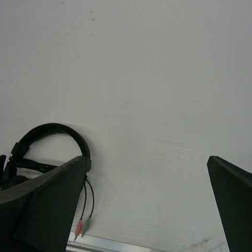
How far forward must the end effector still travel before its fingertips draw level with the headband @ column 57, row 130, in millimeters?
Still 205 mm.
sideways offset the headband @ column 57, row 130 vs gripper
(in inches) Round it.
It comes to 7 in left.
